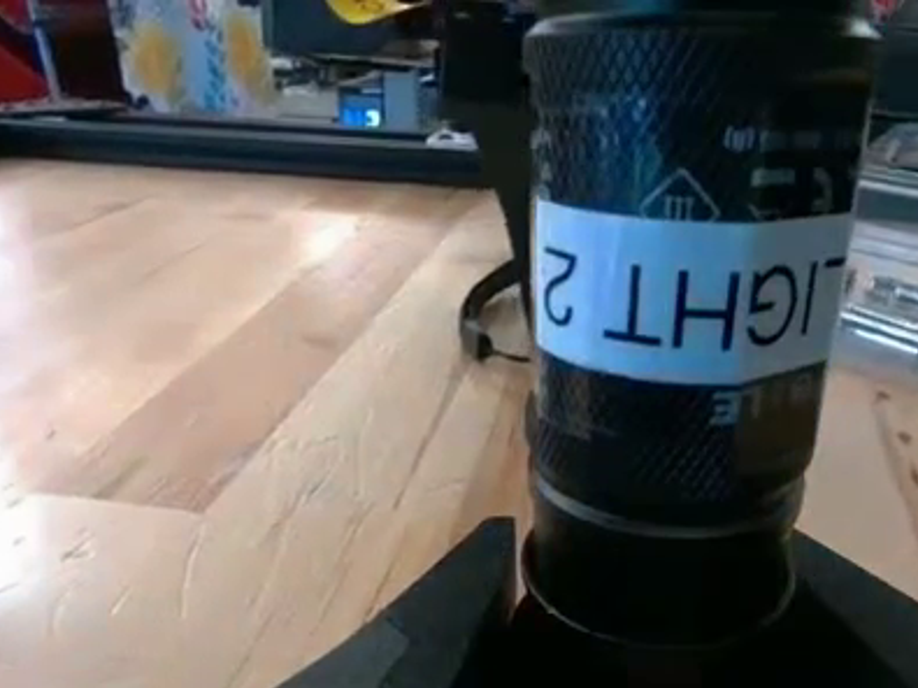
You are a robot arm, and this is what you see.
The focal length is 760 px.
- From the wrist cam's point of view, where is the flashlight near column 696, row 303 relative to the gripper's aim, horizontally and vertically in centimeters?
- Right: 0.1 cm, up: 4.3 cm
